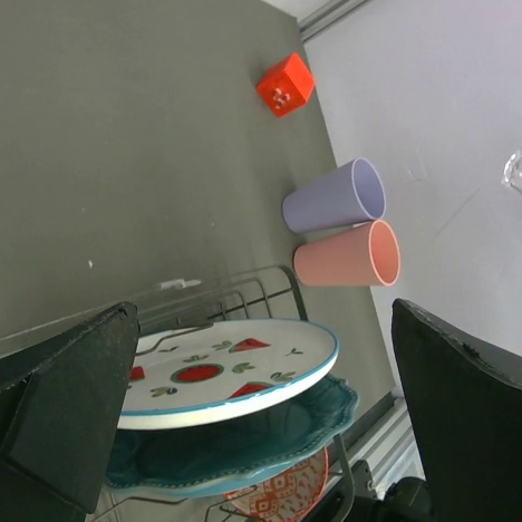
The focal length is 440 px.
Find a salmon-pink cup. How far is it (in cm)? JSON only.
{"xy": [359, 257], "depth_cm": 54.5}
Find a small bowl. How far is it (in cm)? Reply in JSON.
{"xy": [282, 499], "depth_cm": 38.6}
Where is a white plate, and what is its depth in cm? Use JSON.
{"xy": [228, 370], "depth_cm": 32.5}
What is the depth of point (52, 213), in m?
0.38
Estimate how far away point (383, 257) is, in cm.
59.9
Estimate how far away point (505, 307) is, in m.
0.69
